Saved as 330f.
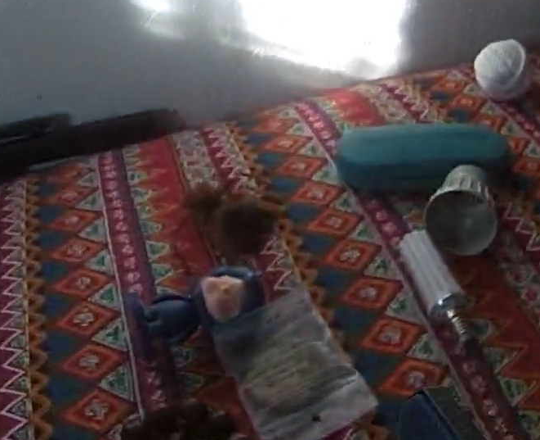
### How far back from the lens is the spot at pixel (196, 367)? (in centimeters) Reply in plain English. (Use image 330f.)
38.0 cm, roughly.

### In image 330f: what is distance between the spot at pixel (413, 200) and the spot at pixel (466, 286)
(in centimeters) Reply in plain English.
Roughly 11.4 cm.

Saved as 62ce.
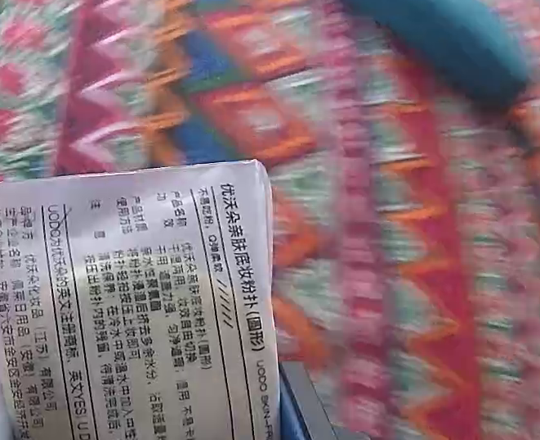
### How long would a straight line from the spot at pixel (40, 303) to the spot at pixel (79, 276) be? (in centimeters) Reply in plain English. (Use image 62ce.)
About 0.8 cm apart.

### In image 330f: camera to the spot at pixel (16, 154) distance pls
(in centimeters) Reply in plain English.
About 58.9 cm.

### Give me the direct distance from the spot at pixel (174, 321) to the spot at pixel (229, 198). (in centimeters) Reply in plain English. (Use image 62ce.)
~2.6 cm

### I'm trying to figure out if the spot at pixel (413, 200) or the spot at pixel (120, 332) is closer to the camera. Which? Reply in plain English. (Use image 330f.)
Closer: the spot at pixel (120, 332)

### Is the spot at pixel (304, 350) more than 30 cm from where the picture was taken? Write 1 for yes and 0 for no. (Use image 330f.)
1

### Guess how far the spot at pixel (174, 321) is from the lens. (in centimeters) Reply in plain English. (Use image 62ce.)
I'd estimate 9.2 cm.

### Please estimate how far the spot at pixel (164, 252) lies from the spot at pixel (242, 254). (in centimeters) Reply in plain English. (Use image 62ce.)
It's about 1.5 cm.

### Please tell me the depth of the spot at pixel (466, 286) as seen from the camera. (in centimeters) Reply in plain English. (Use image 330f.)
Close to 41.5 cm.

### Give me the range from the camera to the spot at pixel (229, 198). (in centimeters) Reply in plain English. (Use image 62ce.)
I'd estimate 10.0 cm.

